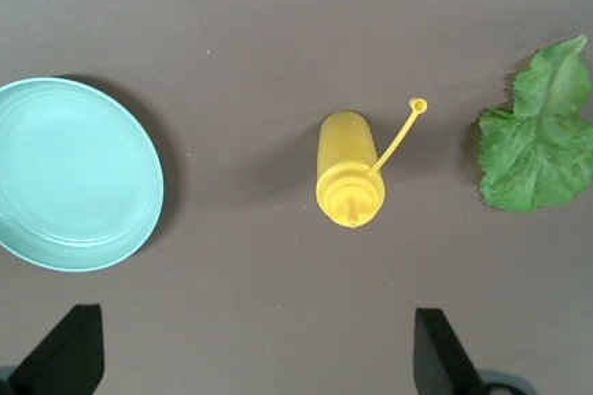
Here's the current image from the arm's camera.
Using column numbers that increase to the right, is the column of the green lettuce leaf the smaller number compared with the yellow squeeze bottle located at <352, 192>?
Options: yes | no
no
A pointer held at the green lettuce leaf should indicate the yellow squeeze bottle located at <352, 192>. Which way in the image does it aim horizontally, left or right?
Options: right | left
left
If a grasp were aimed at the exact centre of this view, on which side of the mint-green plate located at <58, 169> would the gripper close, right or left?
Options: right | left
right
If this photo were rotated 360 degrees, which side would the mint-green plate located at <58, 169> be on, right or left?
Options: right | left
left
